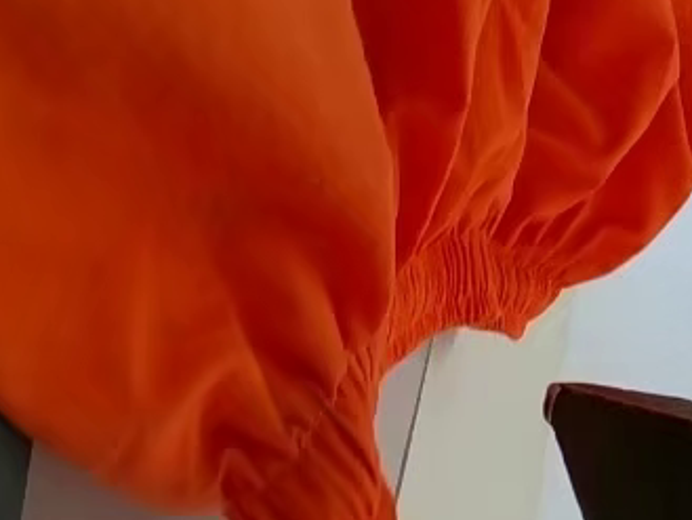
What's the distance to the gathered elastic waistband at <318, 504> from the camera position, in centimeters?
11.5 centimeters
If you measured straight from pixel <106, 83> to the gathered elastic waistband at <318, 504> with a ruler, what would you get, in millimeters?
65 millimeters
